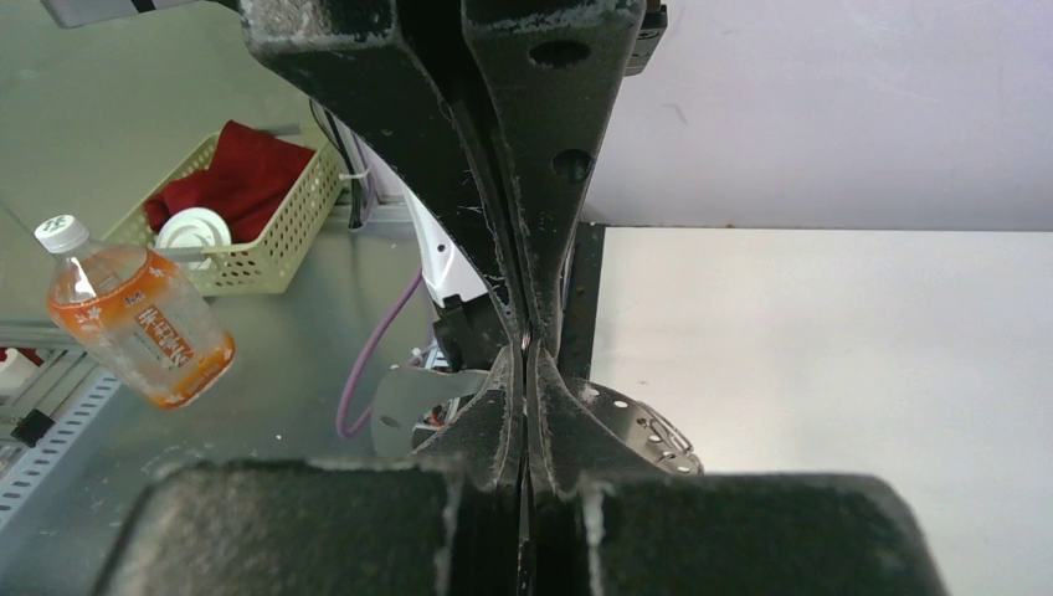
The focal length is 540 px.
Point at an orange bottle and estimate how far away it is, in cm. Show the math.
Location: (126, 303)
Endpoints: (38, 226), (214, 380)
Size in the image = √((214 - 38)² + (380 - 226)²) = 234 px
True size ≈ 19.7 cm
Distance from the camera = focal length × true size / size in the image = 540 × 19.7 / 234 = 45.5 cm
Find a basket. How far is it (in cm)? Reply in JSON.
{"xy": [250, 267], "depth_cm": 61.0}
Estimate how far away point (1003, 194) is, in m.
0.611
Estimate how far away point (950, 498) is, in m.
0.396
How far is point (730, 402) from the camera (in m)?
0.475
